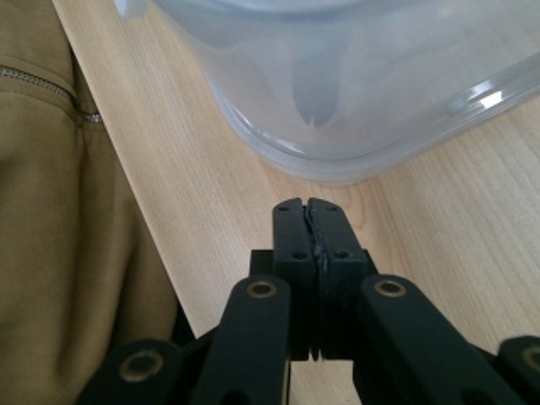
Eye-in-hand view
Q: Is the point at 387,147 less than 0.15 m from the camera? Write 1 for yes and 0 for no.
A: 0
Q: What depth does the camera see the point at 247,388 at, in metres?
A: 0.048 m
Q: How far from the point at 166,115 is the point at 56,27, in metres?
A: 0.104 m
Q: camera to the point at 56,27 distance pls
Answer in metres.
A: 0.250 m
